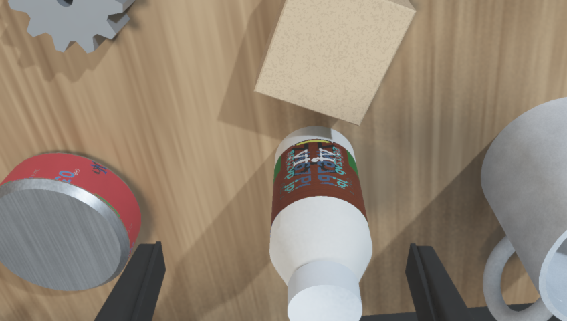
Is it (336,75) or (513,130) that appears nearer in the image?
(336,75)

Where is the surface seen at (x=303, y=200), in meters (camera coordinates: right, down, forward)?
(0.009, 0.018, 0.225)

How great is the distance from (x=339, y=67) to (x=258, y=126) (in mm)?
68

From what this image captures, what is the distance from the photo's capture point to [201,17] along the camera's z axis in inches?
9.89

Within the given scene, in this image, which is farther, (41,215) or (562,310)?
(41,215)

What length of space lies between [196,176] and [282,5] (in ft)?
0.398

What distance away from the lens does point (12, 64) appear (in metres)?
0.266

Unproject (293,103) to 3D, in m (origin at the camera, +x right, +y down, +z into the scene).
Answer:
(0.005, -0.028, 0.244)

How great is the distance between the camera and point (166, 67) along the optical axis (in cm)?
26.6

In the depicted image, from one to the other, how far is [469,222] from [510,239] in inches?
2.08

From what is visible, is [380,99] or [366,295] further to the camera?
[366,295]

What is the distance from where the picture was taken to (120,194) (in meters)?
0.291

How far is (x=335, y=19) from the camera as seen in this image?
22.2 cm

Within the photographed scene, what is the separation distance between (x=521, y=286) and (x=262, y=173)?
0.201 m

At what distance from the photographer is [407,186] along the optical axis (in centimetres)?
30.4

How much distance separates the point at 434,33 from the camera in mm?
253

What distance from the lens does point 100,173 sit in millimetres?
288
